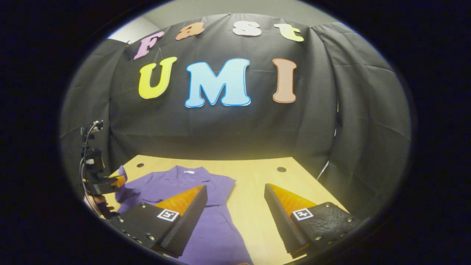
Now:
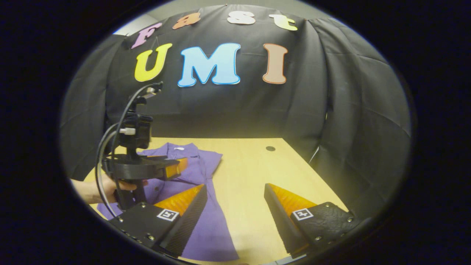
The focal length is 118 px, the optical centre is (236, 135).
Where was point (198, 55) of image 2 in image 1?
[205, 72]
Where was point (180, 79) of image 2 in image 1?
[187, 99]
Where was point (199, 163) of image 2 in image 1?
[211, 188]
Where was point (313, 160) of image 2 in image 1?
[322, 177]
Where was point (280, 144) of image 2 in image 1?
[291, 164]
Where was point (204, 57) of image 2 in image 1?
[211, 74]
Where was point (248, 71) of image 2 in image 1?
[259, 90]
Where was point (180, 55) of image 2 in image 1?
[186, 71]
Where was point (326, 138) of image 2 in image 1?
[335, 155]
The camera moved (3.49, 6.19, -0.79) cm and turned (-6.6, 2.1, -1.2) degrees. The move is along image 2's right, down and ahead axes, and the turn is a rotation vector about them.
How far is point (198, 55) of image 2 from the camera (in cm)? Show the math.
Same point in image 1: (205, 72)
Lens distortion: too large to triangulate
Estimated depth ~ 47.3 cm
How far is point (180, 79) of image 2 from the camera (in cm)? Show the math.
Same point in image 1: (187, 99)
Lens distortion: too large to triangulate
Estimated depth ~ 52.8 cm
